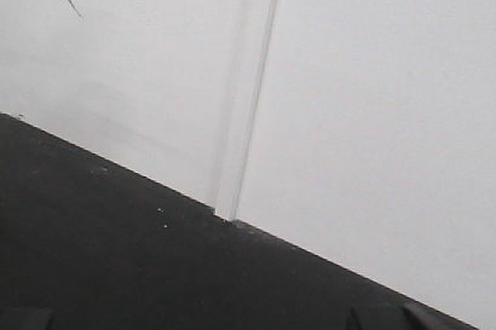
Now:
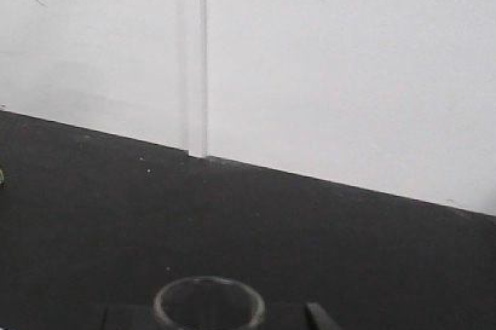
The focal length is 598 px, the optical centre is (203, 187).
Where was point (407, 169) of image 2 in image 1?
[473, 290]
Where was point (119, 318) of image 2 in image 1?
on the gripper
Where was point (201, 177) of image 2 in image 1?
[224, 246]
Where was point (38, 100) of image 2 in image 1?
[58, 117]
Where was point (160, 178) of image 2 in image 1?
[176, 238]
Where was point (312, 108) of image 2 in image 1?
[371, 193]
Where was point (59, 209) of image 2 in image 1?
[51, 258]
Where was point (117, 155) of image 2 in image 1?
[133, 199]
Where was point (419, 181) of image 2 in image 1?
[485, 308]
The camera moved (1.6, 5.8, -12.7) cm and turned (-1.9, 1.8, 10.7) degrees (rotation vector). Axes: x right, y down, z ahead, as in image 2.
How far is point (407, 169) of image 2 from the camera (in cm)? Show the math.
Same point in image 1: (473, 290)
Lens distortion: small
Corrected for the turn = (473, 290) rotated by (1.9, -1.8, -10.7) degrees = (462, 219)
Shift in x = 462 - 407 = 55 px
Pixels from centre = 462 - 203 = 259 px
Depth = (focal length * move right - pixels from centre * move ahead) / shift = (598 * 1.6 - 259 * (-12.7)) / 55 = (956.8 - (-3289.3)) / 55 = 4246.1 / 55 = 77.2 cm
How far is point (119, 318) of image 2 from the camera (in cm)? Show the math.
Same point in image 1: it moves with the camera, so can't triangulate
Estimated depth: about 10.8 cm
